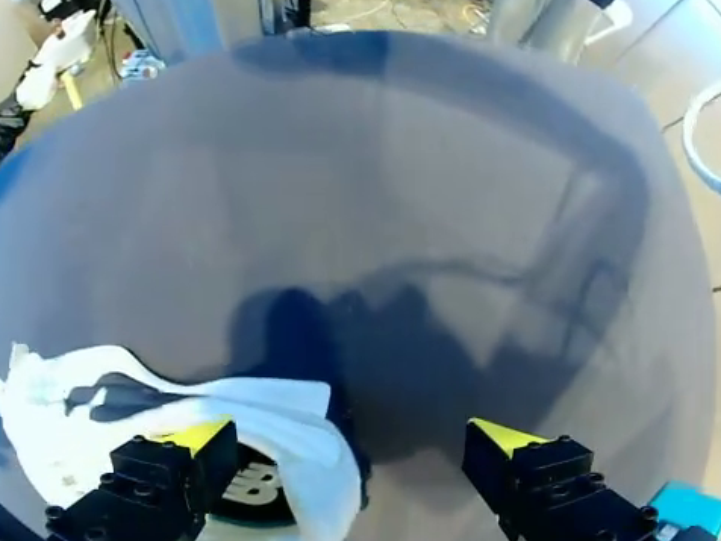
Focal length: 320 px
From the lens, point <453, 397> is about 21.1 cm away.
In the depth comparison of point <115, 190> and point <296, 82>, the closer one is point <115, 190>.
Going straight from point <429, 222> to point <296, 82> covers 17.1 cm.
